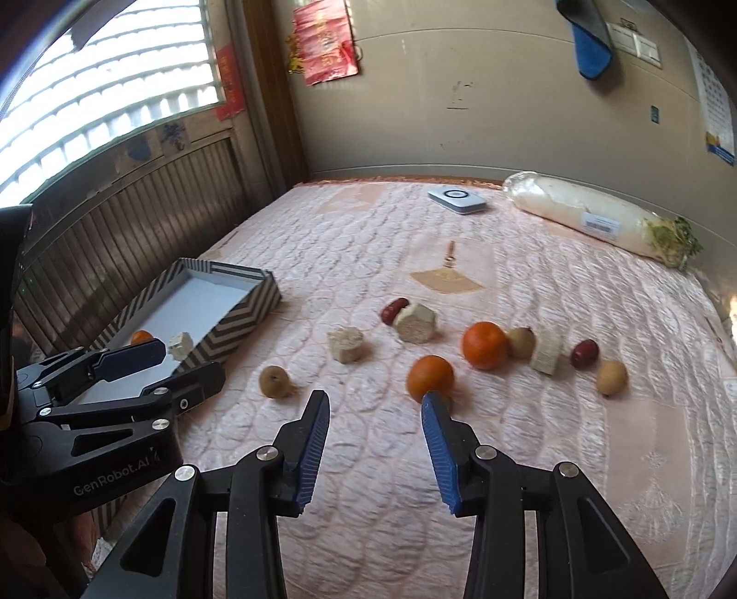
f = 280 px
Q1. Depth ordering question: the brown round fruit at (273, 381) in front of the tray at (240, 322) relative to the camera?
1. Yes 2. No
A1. 1. Yes

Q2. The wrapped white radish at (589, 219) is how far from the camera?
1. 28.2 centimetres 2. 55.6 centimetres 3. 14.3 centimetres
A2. 1. 28.2 centimetres

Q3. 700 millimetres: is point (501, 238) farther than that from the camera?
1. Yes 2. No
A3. 2. No

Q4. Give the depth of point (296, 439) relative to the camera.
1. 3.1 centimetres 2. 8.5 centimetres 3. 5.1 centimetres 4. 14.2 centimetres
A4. 2. 8.5 centimetres

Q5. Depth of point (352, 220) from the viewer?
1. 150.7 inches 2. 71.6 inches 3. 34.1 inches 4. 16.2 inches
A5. 4. 16.2 inches

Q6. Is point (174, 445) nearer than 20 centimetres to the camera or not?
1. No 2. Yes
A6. 2. Yes

